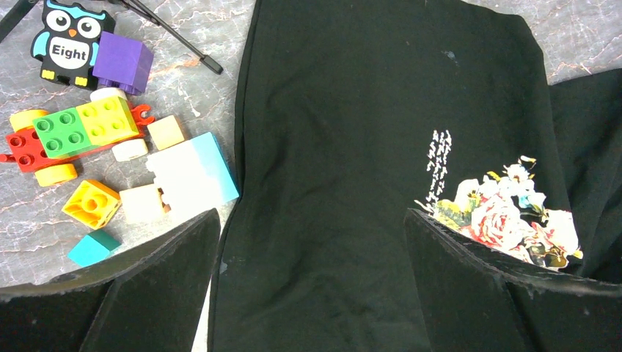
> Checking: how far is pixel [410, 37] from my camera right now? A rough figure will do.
The camera is 35 cm from pixel [410, 37].
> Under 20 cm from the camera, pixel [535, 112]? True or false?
false
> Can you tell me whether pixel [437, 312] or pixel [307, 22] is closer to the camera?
I'd say pixel [437, 312].
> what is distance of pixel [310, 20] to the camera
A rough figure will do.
Roughly 32 cm.
